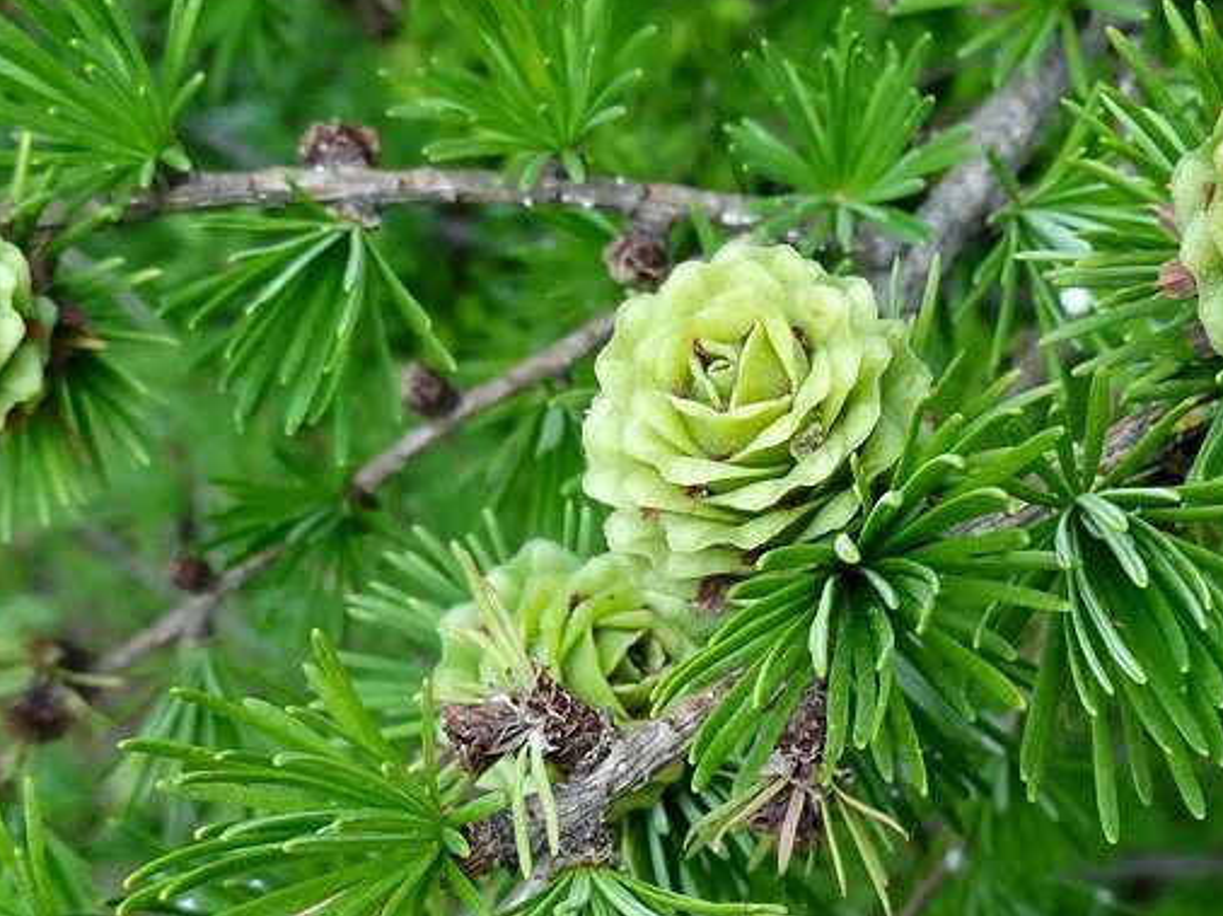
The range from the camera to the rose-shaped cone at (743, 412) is 0.13 m.
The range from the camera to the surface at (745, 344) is 0.13 m.
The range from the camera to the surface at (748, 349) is 0.13 m.
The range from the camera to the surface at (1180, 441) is 0.14 m.
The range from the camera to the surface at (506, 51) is 0.16 m.
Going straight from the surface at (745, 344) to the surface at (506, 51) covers 0.05 m.
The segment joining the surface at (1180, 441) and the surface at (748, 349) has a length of 0.03 m.
